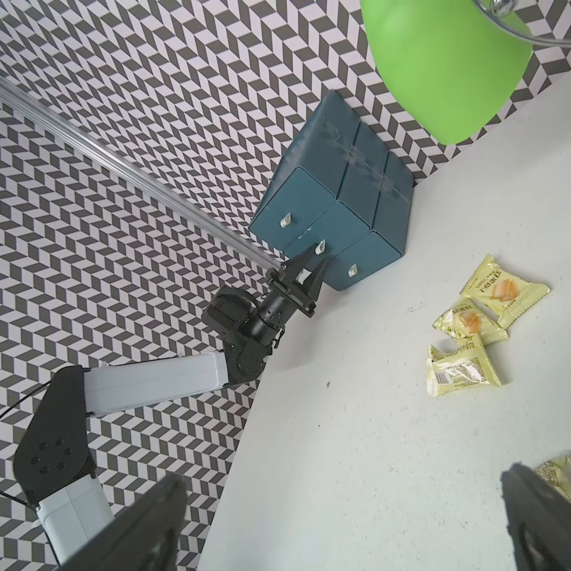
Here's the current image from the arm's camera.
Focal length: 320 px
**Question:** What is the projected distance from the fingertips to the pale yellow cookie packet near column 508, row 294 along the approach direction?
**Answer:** 22.9 centimetres

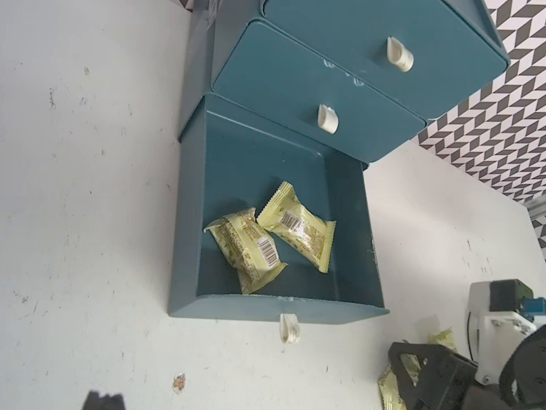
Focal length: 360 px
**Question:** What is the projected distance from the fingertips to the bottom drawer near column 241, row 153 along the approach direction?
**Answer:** 31.3 centimetres

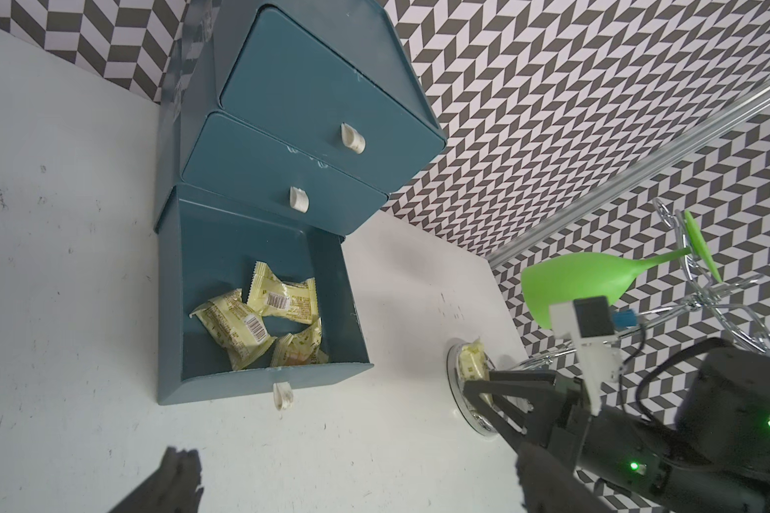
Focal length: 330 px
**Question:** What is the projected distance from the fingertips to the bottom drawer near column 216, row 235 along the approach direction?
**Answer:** 29.0 centimetres

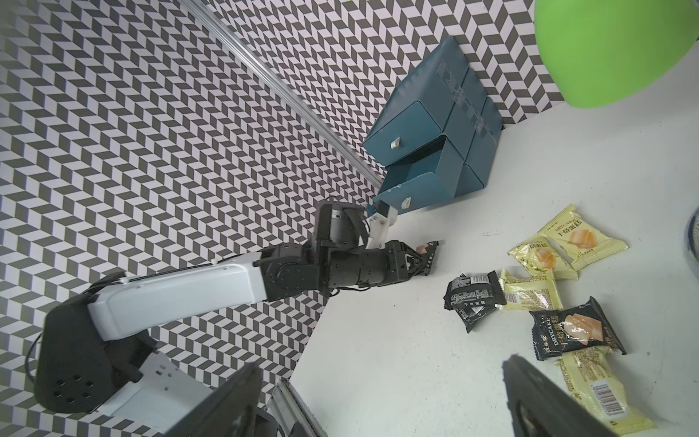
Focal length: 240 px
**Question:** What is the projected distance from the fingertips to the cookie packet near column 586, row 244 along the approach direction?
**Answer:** 19.3 centimetres

